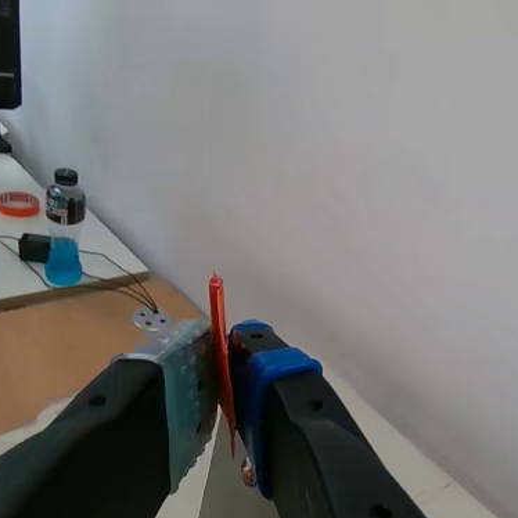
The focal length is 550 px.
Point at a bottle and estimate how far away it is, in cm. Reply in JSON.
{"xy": [65, 198], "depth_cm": 96.0}
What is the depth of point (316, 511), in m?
0.07
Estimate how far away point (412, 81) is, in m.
0.66
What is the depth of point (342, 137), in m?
0.75
